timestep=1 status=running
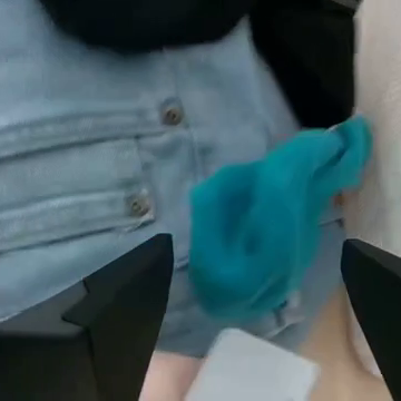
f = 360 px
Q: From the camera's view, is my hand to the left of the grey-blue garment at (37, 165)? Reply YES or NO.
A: NO
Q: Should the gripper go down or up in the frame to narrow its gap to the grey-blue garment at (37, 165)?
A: up
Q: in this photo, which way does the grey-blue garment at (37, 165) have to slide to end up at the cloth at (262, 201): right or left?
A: right
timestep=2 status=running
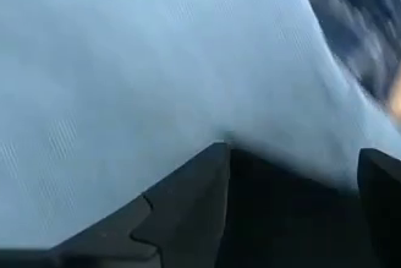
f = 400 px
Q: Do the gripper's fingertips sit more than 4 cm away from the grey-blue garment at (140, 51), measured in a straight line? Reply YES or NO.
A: YES
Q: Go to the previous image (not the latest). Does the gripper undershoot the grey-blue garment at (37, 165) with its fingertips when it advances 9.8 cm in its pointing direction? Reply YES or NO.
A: NO
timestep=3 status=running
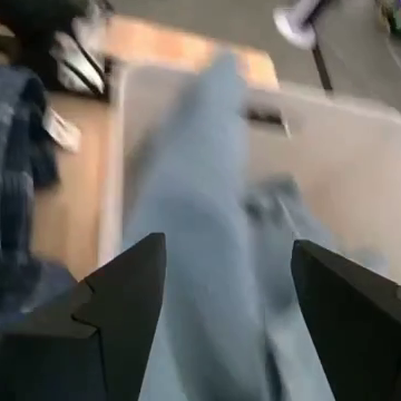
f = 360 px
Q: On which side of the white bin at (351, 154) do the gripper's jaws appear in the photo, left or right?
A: left
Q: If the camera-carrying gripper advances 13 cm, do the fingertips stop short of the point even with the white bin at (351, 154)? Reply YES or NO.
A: YES
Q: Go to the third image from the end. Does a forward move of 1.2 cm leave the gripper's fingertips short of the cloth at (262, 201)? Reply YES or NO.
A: YES
